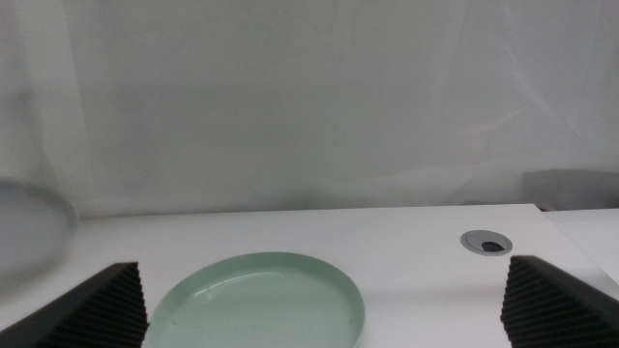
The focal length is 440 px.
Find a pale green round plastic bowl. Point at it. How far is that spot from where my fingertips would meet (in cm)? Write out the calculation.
Where the fingertips would meet: at (334, 289), depth: about 11.9 cm
Pale green round plastic bowl: at (272, 300), depth: about 42.5 cm
Ahead = object depth - fingertip depth = 42.5 - 11.9 = 30.6 cm
Right of the fingertips: about -4.3 cm
Down from the fingertips: about 9.2 cm
Distance = sqrt(ahead^2 + right^2 + down^2) = sqrt(30.6^2 + (-4.3)^2 + 9.2^2) = 32.2 cm
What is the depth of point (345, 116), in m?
0.58
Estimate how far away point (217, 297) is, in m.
0.43
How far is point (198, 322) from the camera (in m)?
0.40
